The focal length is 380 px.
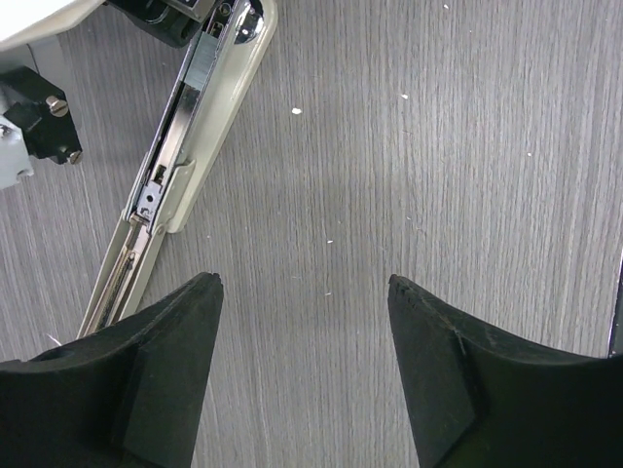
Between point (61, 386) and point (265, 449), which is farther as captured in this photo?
point (265, 449)

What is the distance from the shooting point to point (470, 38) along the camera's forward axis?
20.5 cm

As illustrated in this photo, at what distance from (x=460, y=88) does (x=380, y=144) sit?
0.175ft

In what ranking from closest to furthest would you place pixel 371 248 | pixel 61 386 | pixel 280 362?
1. pixel 61 386
2. pixel 371 248
3. pixel 280 362

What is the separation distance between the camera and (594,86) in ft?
0.668

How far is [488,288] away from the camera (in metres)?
0.235

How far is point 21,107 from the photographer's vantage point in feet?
0.355

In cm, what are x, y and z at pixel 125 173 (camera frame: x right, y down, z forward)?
(-12.0, -4.0, 24.3)

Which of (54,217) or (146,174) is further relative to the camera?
(54,217)

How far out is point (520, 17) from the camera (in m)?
0.200

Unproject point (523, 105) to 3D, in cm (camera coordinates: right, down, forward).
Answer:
(11.7, -7.2, 21.0)

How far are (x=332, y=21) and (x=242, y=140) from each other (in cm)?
8.3

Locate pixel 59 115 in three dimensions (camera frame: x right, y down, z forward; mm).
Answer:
(-77, -37, 116)

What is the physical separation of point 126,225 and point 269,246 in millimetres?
86

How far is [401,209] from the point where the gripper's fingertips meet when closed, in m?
0.104

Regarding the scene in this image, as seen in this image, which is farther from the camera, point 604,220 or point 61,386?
point 604,220

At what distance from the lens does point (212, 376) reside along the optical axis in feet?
0.888

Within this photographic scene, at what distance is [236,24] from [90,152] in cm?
12.6

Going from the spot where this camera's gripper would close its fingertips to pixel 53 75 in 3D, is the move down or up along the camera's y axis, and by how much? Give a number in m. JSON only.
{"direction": "up", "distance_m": 0.066}

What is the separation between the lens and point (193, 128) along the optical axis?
0.208 metres

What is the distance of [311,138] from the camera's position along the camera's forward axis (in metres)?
0.226

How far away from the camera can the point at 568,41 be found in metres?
0.200

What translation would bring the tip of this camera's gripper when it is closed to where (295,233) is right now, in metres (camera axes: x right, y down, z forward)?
(-0.007, -0.020, 0.091)

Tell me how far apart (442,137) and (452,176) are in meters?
0.023

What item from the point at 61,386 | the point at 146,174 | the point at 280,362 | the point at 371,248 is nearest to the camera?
the point at 61,386

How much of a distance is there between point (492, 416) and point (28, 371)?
0.237 feet

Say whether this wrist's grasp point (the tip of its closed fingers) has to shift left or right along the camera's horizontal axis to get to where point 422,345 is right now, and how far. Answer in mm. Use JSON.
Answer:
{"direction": "right", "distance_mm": 34}
